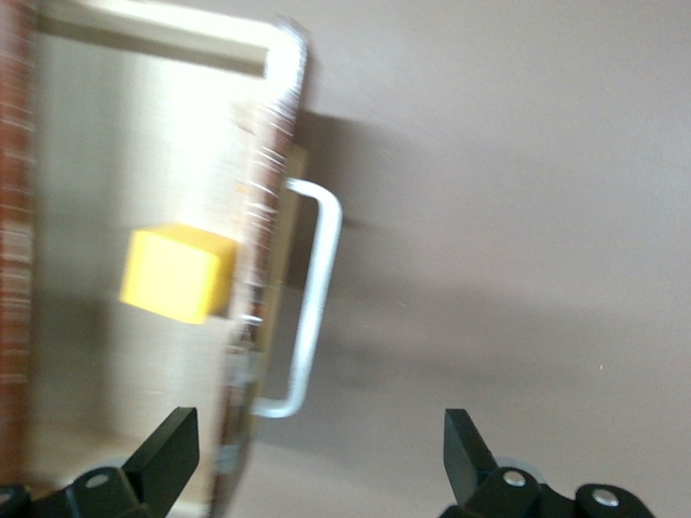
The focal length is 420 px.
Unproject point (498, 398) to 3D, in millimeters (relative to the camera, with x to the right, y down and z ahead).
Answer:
(155, 141, 434)

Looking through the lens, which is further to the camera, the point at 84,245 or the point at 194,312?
the point at 84,245

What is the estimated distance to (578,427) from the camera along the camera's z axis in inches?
16.98

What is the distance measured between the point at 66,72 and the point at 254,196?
5.14 inches

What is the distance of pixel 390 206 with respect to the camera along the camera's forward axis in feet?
1.333

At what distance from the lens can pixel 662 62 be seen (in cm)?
36.0

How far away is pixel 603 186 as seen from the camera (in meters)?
0.385

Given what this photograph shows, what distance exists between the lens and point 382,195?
40.5 cm

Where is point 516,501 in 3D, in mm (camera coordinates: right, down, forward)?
(39, 55, 96)

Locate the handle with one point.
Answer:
[307,302]

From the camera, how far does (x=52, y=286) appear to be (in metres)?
0.265

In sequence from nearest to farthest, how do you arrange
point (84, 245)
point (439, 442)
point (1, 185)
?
point (1, 185) → point (84, 245) → point (439, 442)

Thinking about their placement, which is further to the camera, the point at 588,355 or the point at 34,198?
the point at 588,355

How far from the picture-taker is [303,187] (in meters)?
0.265

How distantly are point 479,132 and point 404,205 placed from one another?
0.315ft

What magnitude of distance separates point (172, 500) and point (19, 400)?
7.29 inches

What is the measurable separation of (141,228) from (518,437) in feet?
1.354

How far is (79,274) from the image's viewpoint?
0.918 feet
